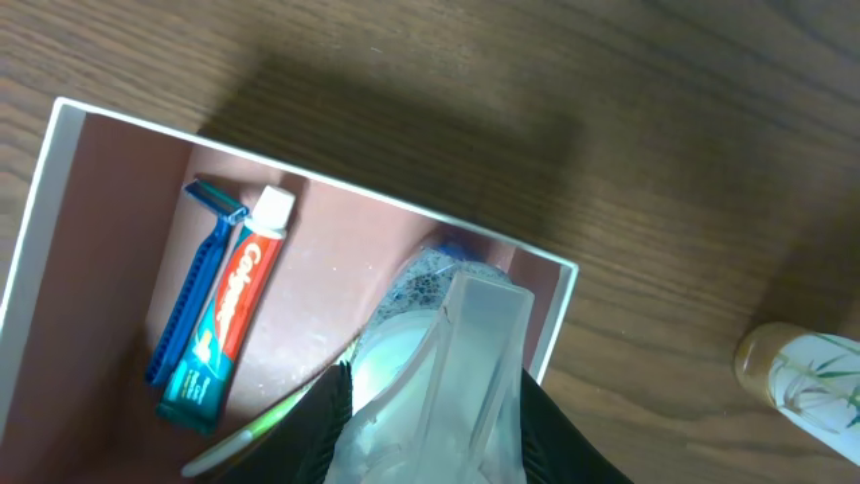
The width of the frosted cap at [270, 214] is 1.7 centimeters.
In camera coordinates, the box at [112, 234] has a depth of 18.9 centimeters.
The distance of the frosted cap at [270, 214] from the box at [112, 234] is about 6.8 centimeters.
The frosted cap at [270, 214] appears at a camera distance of 22.1 centimeters.
